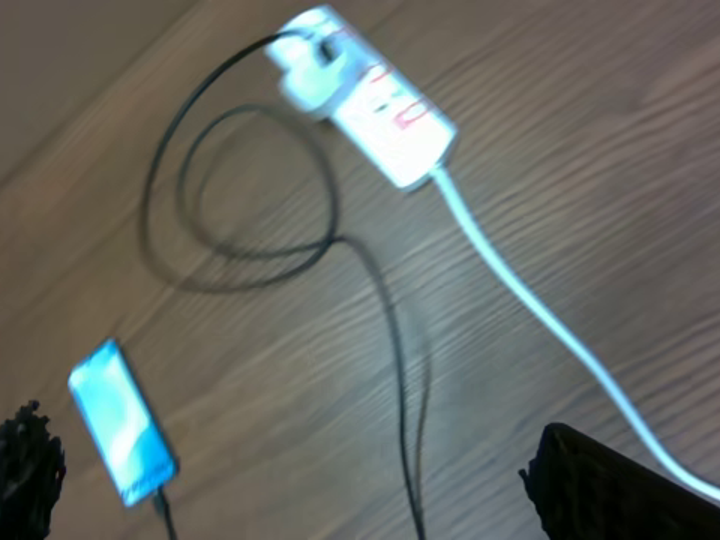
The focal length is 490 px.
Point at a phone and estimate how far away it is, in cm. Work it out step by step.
Position in the image: (122, 426)
Edges: (88, 357), (154, 491)
Apparent span = √((154 - 88)² + (491 - 357)²) = 149 px
Real span ≈ 16.0 cm
Depth = focal length · real span / apparent span = 490 · 16.0 / 149 = 52.6 cm
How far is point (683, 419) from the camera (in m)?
0.356
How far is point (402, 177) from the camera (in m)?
0.421
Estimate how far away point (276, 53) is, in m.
0.480
